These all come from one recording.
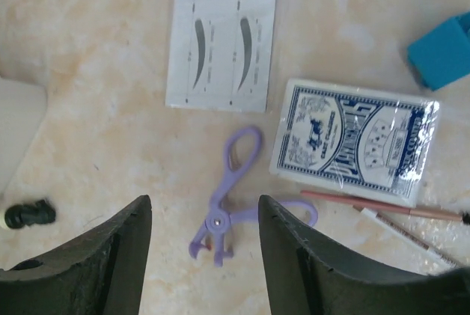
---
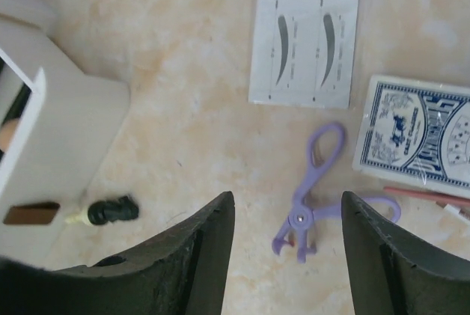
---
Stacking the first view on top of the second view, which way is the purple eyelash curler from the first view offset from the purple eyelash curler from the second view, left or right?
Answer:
Left.
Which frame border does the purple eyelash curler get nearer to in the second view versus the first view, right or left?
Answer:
Right.
